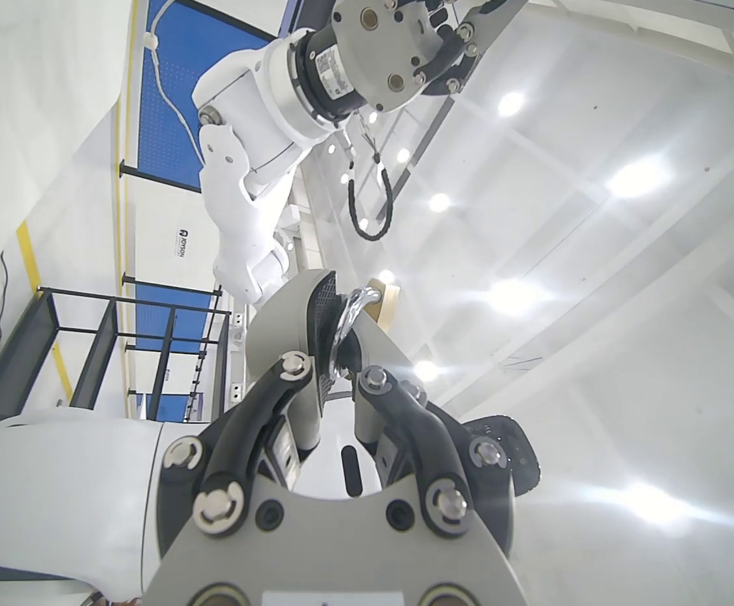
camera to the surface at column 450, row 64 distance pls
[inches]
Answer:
It's roughly 7.6 inches from the lens.
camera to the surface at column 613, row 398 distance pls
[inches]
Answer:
It's roughly 148.1 inches from the lens.
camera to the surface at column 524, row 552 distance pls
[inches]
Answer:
It's roughly 176.6 inches from the lens.
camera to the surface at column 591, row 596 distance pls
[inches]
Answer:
It's roughly 140.0 inches from the lens.
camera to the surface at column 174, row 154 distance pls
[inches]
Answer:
It's roughly 108.0 inches from the lens.
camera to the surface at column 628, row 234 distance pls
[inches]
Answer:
It's roughly 162.2 inches from the lens.
